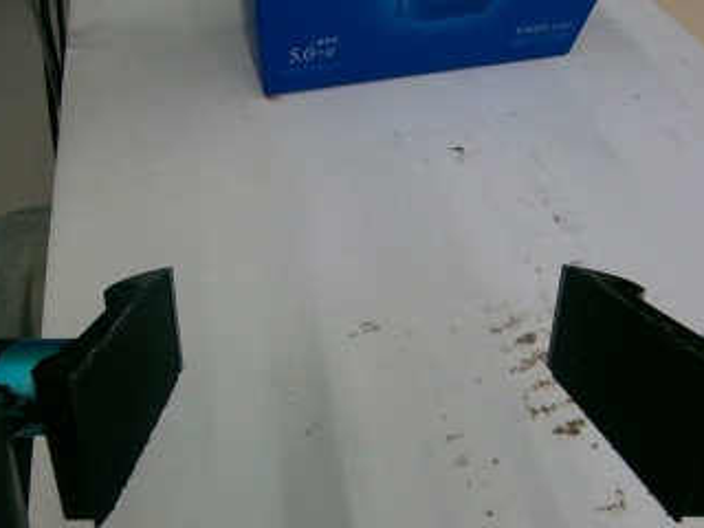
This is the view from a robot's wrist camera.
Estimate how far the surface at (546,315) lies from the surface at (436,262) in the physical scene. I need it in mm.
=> About 63 mm.
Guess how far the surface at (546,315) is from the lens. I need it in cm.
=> 26.1 cm or so.
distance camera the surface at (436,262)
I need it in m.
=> The camera is 0.273 m from the surface at (436,262).
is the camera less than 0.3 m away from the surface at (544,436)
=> Yes.
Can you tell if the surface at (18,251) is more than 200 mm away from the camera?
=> Yes.
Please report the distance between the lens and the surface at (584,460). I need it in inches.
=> Depth: 8.7 in.
